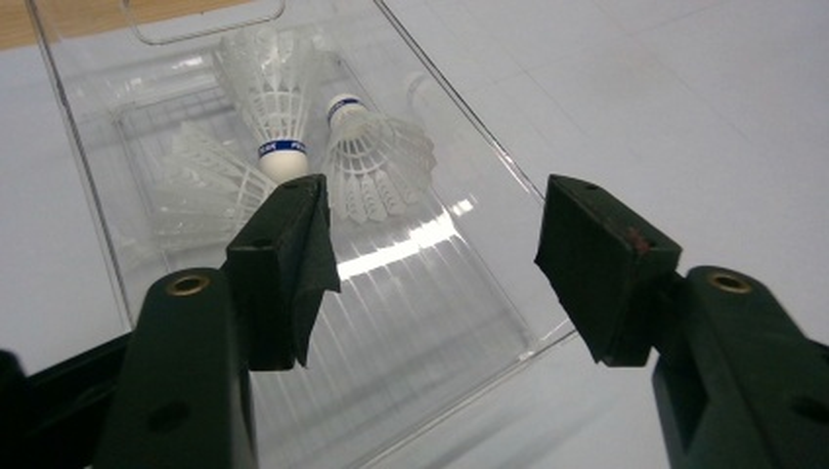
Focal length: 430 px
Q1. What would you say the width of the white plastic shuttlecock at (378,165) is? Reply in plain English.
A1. Width-wise, the white plastic shuttlecock at (378,165) comes in at 2.5 in.

